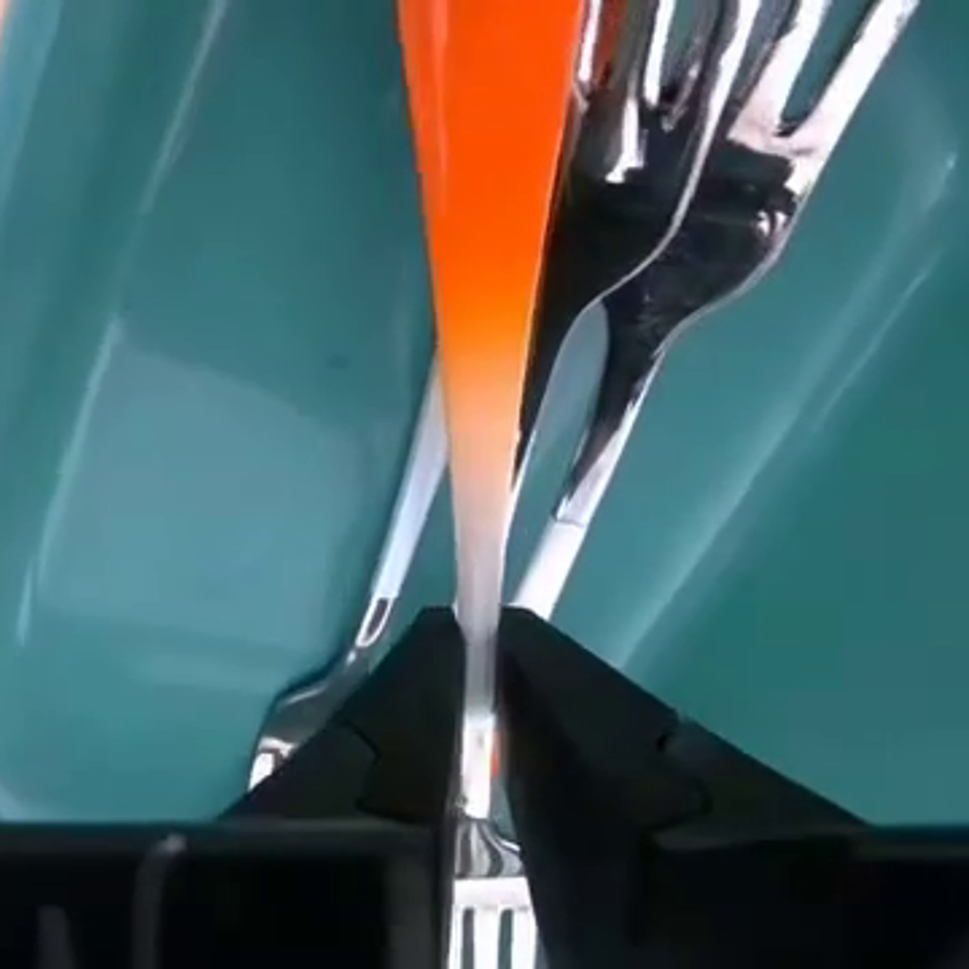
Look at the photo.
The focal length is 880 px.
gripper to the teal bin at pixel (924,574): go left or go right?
Right
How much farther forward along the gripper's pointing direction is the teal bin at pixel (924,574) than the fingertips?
~2.4 centimetres
